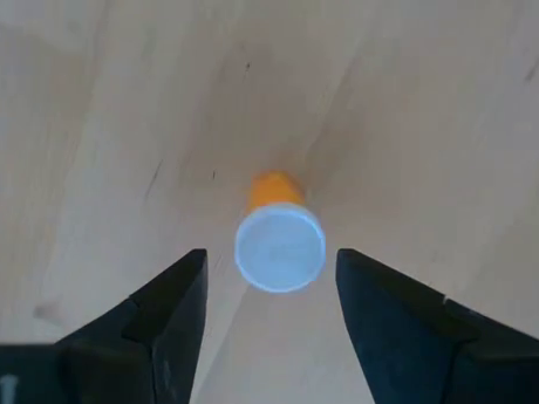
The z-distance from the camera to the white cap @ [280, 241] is 104 mm.
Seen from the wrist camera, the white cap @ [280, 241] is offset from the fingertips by 3 mm right.
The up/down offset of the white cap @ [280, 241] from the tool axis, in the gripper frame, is 10 mm up.
